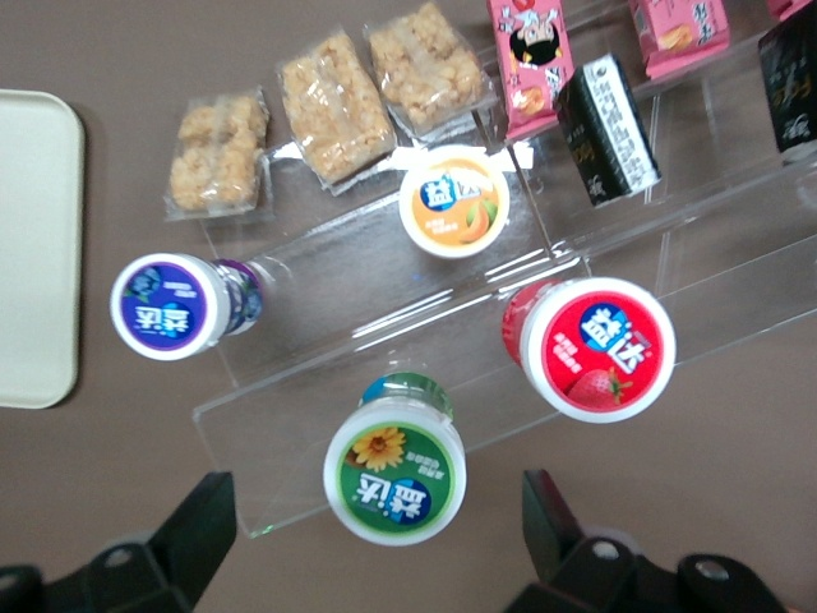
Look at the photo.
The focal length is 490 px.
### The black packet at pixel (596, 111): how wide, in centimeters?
4.4

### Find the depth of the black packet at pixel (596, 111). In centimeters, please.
26.2

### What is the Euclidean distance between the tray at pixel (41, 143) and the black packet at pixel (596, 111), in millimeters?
441

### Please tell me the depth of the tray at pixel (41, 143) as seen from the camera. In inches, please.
16.2

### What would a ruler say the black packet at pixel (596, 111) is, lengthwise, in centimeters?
7.2

